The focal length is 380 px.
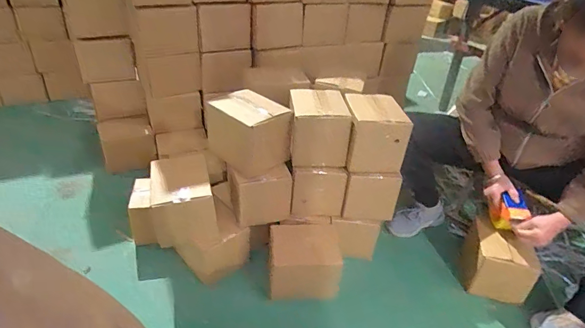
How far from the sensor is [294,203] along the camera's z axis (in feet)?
3.803

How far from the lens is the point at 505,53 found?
106.2cm

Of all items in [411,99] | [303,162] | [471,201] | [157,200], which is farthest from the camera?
[411,99]

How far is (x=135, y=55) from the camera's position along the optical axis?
1.493 m

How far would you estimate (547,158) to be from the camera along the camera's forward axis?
3.727 ft

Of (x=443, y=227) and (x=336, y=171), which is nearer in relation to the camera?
(x=336, y=171)

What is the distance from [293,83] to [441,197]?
0.667m

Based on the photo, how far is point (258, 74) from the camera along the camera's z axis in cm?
143.0

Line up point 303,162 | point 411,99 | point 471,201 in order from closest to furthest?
point 303,162
point 471,201
point 411,99

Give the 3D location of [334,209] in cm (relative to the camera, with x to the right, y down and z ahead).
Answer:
(12.9, 13.9, 116.9)

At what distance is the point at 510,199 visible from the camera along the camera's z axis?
3.716 ft

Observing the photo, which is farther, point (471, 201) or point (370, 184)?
point (471, 201)

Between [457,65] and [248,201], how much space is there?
150.6 centimetres

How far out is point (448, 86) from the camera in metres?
2.144

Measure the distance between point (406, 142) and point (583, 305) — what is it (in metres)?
0.630

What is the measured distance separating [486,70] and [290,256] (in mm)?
776

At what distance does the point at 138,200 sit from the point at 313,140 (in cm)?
59.7

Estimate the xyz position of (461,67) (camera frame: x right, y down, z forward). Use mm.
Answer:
(888, -510, 2017)

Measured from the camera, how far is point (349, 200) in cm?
115.1

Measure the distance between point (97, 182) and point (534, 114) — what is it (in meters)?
1.614

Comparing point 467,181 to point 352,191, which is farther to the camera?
point 467,181

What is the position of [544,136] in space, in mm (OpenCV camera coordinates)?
(716, -79, 1088)

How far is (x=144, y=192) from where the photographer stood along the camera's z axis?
1.240 metres
